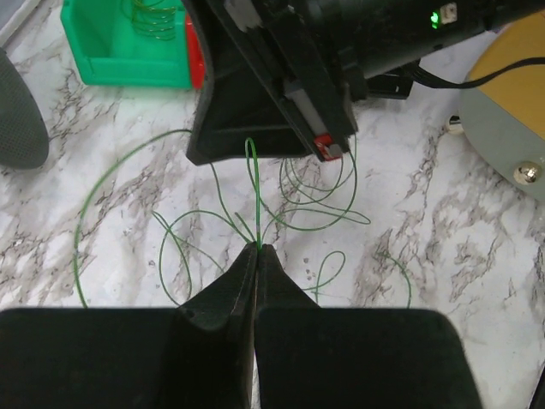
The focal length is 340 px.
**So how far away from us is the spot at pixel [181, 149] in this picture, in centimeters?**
39 cm

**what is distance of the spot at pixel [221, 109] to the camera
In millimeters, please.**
166 mm

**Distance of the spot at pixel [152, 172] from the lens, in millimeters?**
383 mm

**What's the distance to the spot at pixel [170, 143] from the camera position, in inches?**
15 in

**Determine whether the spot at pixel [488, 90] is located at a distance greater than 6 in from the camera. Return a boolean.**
True

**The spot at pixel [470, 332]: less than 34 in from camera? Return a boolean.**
True

